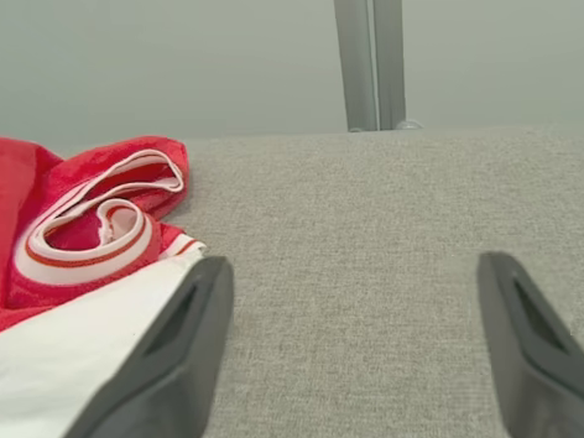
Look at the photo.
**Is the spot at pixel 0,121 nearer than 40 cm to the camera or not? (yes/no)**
no

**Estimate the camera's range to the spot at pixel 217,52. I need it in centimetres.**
Estimated at 74.1 cm.

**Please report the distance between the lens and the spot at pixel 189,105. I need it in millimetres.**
Roughly 785 mm from the viewpoint.

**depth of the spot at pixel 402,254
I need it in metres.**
0.296 m from the camera.

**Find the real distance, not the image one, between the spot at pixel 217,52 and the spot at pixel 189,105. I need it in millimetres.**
approx 81 mm

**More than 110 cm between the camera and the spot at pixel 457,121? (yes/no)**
no

